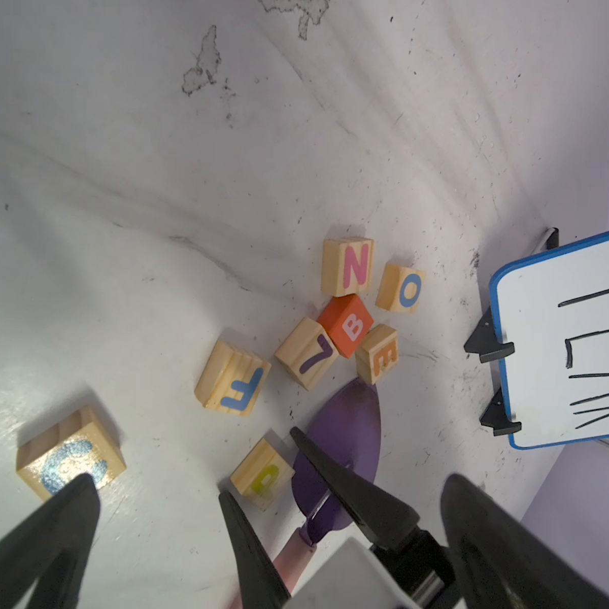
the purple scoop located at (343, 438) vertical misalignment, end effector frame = Down by 9.7 centimeters.
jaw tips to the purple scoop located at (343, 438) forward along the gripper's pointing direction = 10.7 centimeters.
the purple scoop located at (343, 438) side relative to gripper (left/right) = Right.
